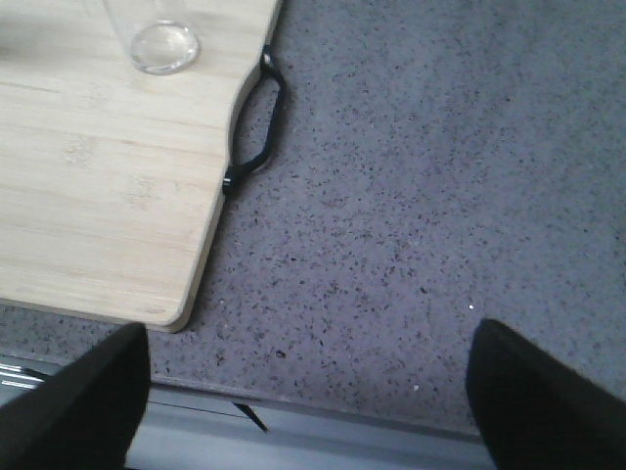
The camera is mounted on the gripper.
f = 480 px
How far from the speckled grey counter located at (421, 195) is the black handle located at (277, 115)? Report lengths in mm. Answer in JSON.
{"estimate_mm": 100}
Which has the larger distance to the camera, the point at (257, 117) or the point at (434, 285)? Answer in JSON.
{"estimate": "point at (257, 117)"}
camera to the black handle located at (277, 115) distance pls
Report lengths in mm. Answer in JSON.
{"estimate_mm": 295}
